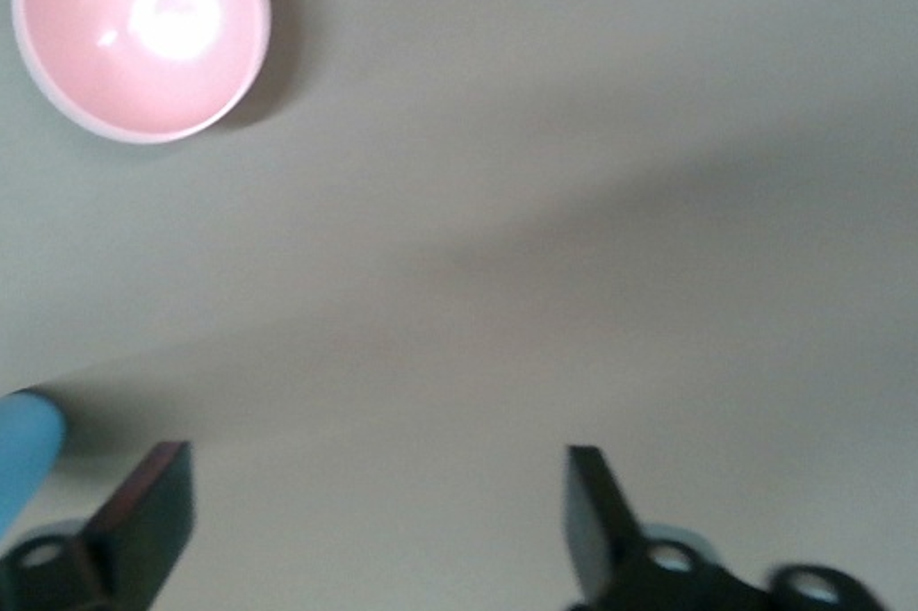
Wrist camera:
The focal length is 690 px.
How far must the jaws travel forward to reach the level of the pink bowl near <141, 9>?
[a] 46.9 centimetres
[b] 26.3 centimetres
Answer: b
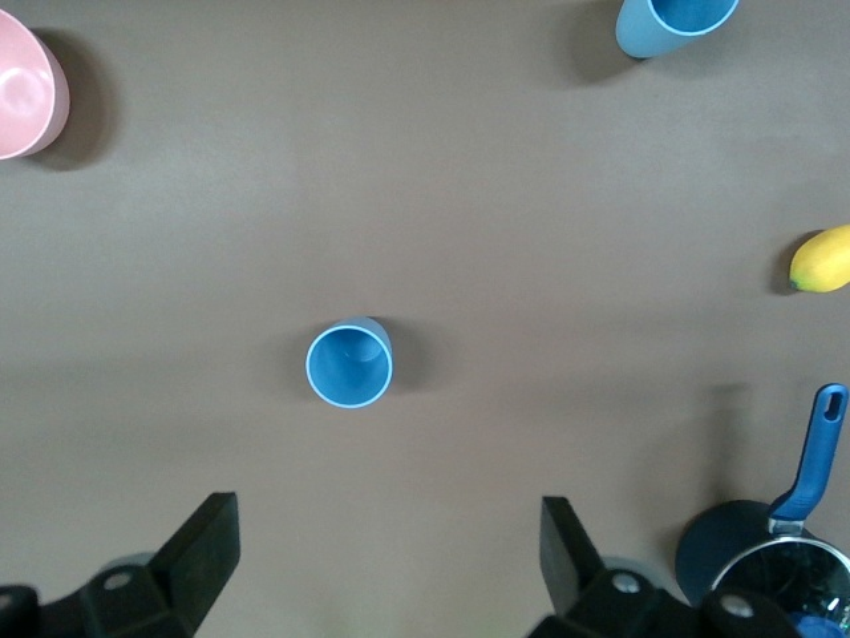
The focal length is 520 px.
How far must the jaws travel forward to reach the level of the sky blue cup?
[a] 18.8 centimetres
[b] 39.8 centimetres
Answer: b
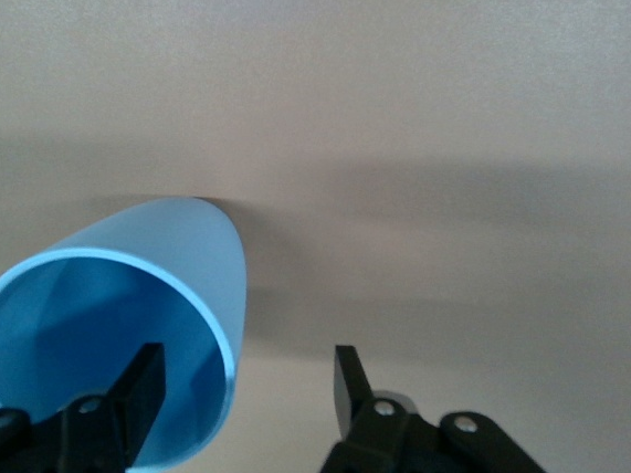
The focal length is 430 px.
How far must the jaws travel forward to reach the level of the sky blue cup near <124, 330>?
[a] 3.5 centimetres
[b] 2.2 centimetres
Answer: b
